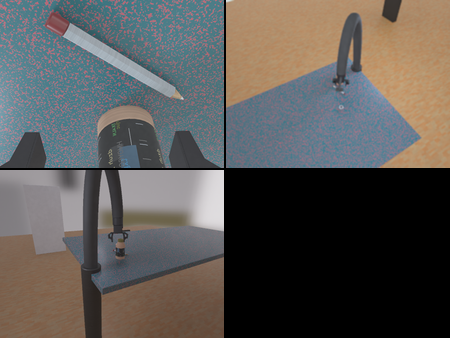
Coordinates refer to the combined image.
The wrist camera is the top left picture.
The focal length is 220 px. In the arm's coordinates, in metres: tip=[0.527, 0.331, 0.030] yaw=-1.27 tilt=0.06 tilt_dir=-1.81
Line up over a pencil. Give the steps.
Pencil: pixel (109, 54)
Where the gripper would land: (102, 62)
Gap right in the picture ≈ 0.004 m
Gap up in the picture ≈ 0.013 m
Picture right, in the arm's axes = (cos(yaw), sin(yaw)) = (cos(-1.27), sin(-1.27)) = (0.296, -0.955)
Picture up, in the arm's axes = (-sin(yaw), cos(yaw)) = (0.955, 0.296)
Move = gap right × picture right + gap up × picture up = 0.004 × (0.296, -0.955) + 0.013 × (0.955, 0.296) = (0.014, 0.000) m
Goal = tip + move = (0.527, 0.331) + (0.014, 0.000) = (0.541, 0.331) m
Distance to move = √(0.014² + 0.000²) = 0.014 m
Lined up already (within 0.02 m)? 0.014 < 0.02, so yes
